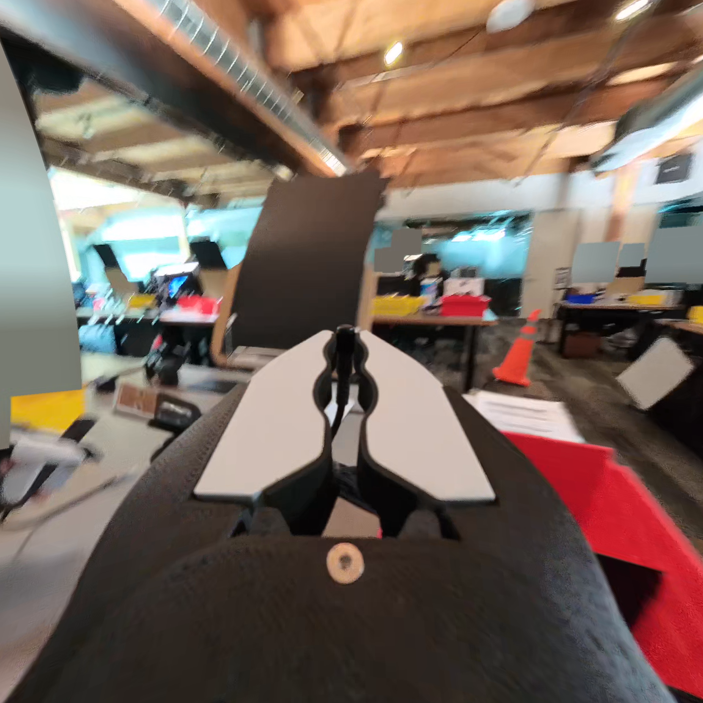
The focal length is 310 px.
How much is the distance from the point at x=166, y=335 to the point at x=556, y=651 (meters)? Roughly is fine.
about 2.98 m

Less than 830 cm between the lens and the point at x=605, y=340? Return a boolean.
true

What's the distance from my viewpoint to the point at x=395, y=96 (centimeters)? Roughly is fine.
about 391 cm

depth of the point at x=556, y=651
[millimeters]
about 42 mm

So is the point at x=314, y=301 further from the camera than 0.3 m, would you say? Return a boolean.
true

